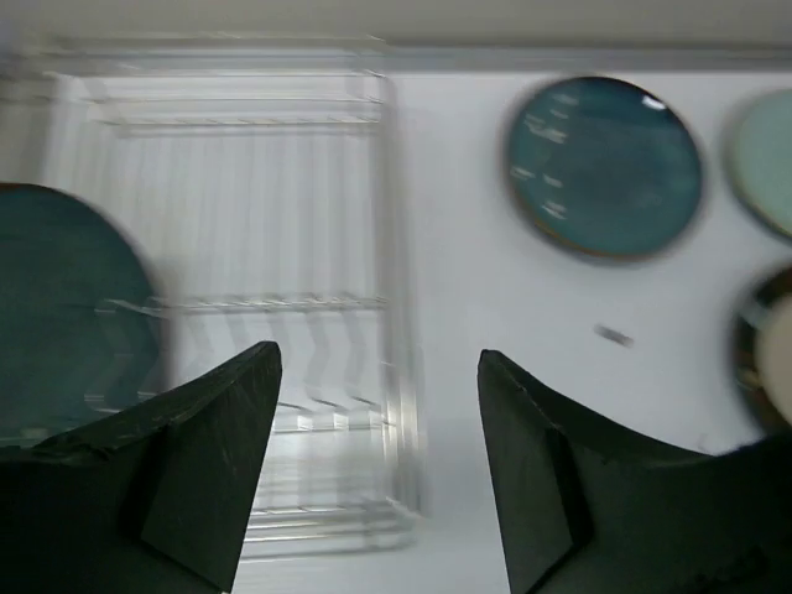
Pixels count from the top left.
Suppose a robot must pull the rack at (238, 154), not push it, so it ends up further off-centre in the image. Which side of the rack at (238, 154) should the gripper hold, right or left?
left

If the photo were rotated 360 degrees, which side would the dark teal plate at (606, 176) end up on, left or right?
right

